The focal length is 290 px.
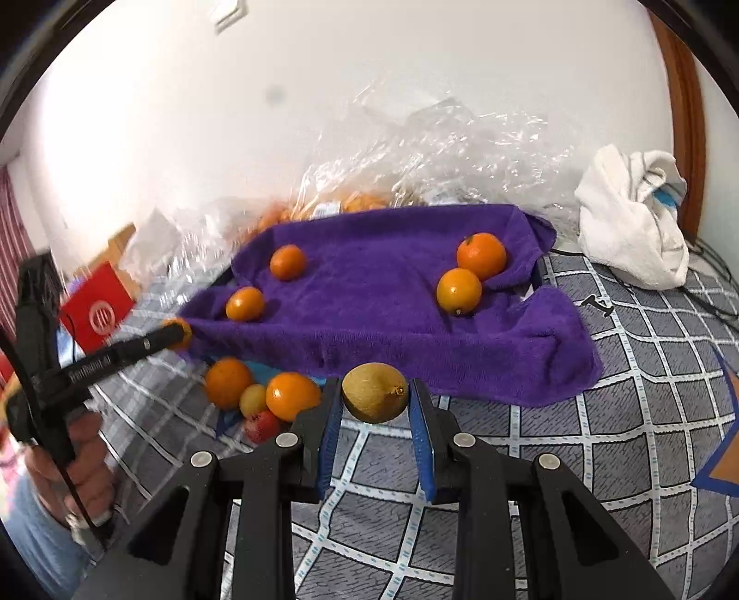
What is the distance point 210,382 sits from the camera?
181mm

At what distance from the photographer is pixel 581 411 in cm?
12.6

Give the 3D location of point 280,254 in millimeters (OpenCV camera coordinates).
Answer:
(-106, -66, 300)

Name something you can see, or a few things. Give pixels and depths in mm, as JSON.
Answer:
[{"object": "dull yellowish-brown round fruit", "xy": [374, 398], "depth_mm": 106}, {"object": "grey checked bedsheet", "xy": [600, 438], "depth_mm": 107}]

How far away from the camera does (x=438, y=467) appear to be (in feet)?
0.220

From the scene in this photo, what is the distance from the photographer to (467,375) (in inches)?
5.97

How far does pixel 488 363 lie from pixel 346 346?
8.4cm

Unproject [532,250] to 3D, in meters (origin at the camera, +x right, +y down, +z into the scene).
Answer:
(0.126, -0.051, 0.199)

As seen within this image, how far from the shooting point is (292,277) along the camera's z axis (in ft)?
0.997

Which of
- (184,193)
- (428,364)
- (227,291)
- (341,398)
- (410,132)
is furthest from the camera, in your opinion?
(184,193)

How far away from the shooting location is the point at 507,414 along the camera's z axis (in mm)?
143

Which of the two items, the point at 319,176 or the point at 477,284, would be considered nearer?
the point at 477,284

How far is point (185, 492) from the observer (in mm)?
48

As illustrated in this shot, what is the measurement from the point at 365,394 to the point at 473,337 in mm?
71

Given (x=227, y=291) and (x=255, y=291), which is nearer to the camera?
(x=255, y=291)

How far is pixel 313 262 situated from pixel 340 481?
252 mm

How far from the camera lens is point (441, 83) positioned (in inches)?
12.85

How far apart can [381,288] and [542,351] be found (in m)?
0.156
